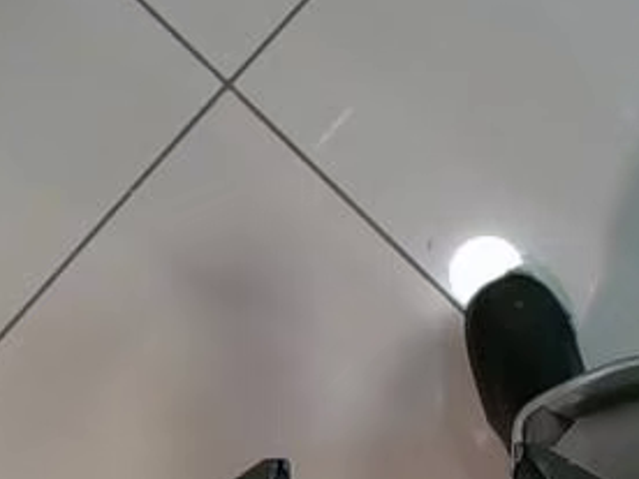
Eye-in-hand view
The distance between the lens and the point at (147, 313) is 0.652 m.
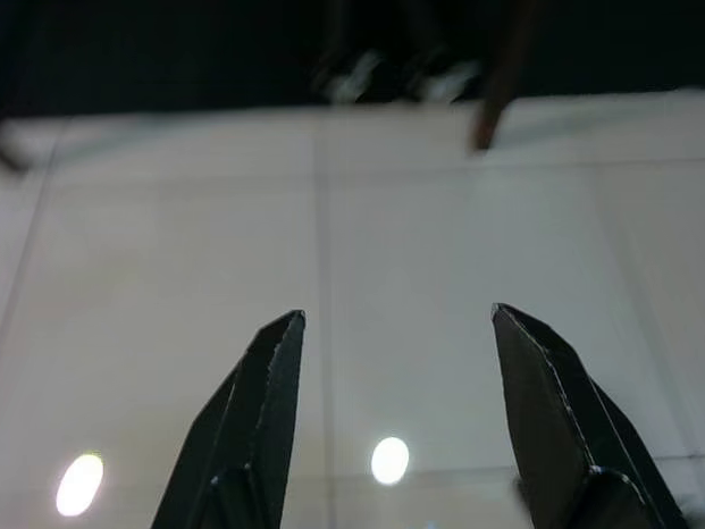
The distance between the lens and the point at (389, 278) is 0.815 m.
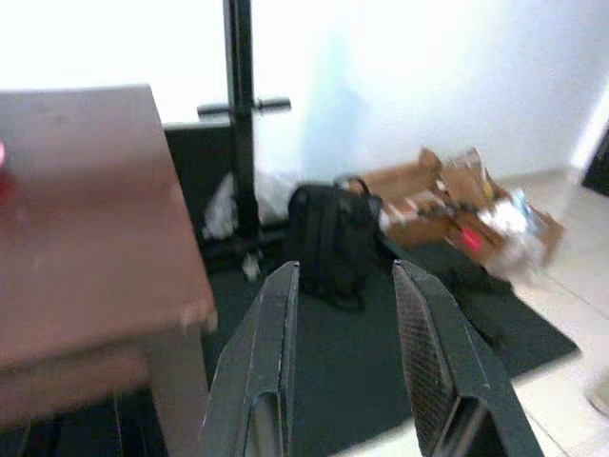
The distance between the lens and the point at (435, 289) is 0.087 m.
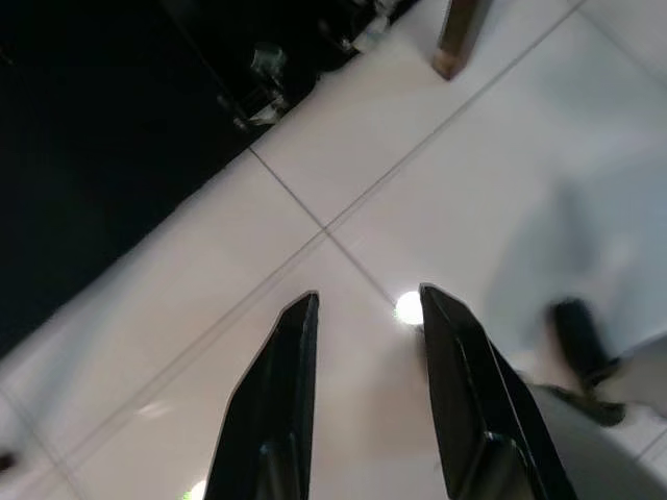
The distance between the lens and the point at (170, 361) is 0.699 m.
